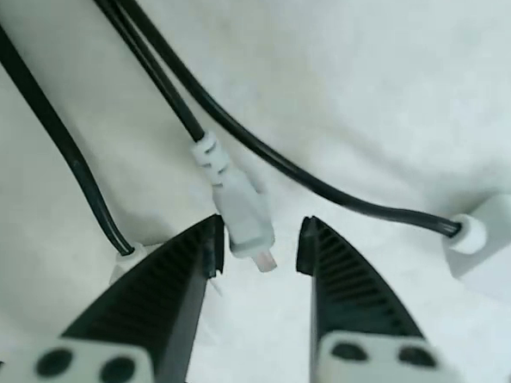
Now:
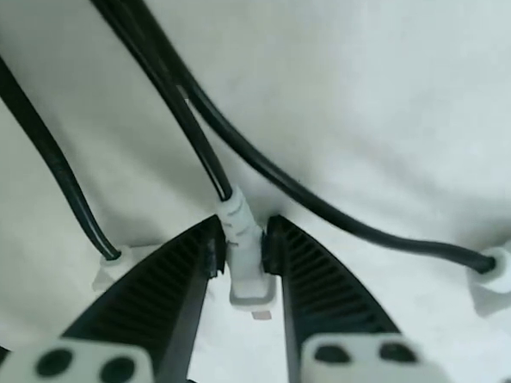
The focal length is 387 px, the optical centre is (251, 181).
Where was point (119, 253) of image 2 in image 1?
[132, 248]
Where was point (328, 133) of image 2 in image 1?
[312, 124]
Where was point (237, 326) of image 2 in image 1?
[243, 318]
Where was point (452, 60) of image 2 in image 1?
[409, 55]
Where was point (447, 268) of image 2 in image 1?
[429, 244]
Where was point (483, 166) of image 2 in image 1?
[446, 145]
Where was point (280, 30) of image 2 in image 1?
[267, 38]
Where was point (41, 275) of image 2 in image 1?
[60, 279]
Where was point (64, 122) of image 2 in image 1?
[86, 128]
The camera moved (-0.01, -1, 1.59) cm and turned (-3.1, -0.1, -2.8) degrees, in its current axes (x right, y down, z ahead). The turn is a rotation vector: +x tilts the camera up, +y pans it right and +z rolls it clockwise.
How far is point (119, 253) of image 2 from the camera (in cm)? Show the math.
In image 1: (132, 248)
Lens distortion: small
Without the rotation = (132, 248) rotated by (3.1, 0.1, 2.8) degrees = (131, 221)
Disparity in y = 221 − 253 = -32 px
Pixels from centre = 221 − 181 = 40 px
Depth = (focal length × move down − pixels from centre × move ahead) ÷ disparity = (387 × (-1) − 40 × 1.59) ÷ (-32) = (-387 − 63.6) ÷ (-32) = -450.6 ÷ (-32) = 14.1 cm
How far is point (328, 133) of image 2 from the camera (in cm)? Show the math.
In image 1: (312, 124)
Lens distortion: small
Without the rotation = (312, 124) rotated by (3.1, 0.1, 2.8) degrees = (317, 106)
Disparity in y = 106 − 133 = -27 px
Pixels from centre = 106 − 181 = -75 px
Depth = (focal length × move down − pixels from centre × move ahead) ÷ disparity = (387 × (-1) − (-75) × 1.59) ÷ (-27) = (-387 − (-119.25)) ÷ (-27) = -267.75 ÷ (-27) = 9.9 cm
